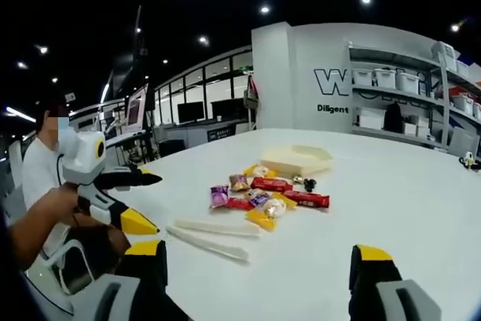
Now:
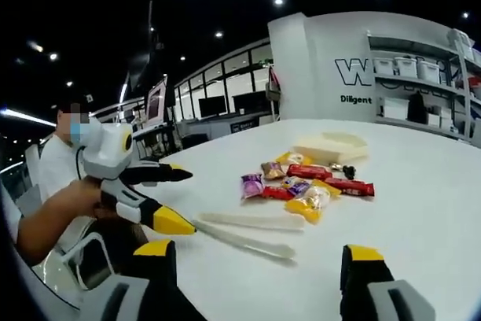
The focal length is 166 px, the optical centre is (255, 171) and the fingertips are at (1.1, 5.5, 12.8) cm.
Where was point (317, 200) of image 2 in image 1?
[273, 211]
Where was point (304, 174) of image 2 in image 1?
[266, 186]
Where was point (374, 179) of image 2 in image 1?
[332, 192]
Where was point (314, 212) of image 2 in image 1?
[270, 221]
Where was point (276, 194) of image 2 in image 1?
[238, 205]
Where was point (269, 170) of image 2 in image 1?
[235, 182]
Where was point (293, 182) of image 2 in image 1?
[255, 194]
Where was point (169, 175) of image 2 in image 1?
[140, 179]
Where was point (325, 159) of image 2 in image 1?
[289, 172]
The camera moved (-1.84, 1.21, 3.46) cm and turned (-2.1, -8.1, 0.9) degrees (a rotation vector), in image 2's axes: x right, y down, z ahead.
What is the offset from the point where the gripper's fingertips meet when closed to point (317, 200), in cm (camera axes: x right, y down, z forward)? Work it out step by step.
Same point in image 1: (273, 211)
Lens distortion: too large to triangulate
Depth ≈ 20.3 cm
Right of the camera ≈ 8.0 cm
Down from the camera ≈ 3.8 cm
Offset = (right, down, depth) − fingertips = (8.0, 3.8, 20.3) − (1.1, 5.5, 12.8) = (6.9, -1.7, 7.5) cm
If I closed now, would that point be between the fingertips? no
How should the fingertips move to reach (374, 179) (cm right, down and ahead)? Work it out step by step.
Same point in image 1: (332, 192)
Lens distortion: too large to triangulate
Depth ≈ 24.7 cm
Right of the camera ≈ 21.8 cm
Down from the camera ≈ 1.6 cm
Offset = (right, down, depth) − fingertips = (21.8, 1.6, 24.7) − (1.1, 5.5, 12.8) = (20.7, -3.9, 11.9) cm
If I closed now, would that point be between the fingertips? no
